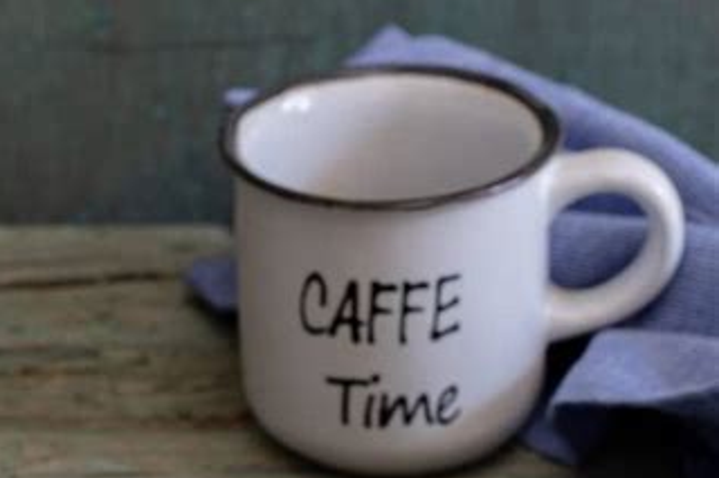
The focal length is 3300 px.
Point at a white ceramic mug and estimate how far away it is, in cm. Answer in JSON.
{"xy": [416, 261], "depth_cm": 80.8}
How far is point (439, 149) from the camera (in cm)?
85.9
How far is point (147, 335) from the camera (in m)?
0.930
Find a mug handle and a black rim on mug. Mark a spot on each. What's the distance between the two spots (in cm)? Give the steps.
Mug handle: pixel (643, 263), depth ≈ 85.0 cm
Black rim on mug: pixel (396, 72), depth ≈ 85.4 cm
Gap across the image ≈ 8.1 cm
Depth gap = 85.4 − 85.0 = 0.4 cm
Total distance = √(gap across the image² + depth gap²) = √(8.1² + 0.4²) = 8.1 cm
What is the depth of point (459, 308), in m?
0.820
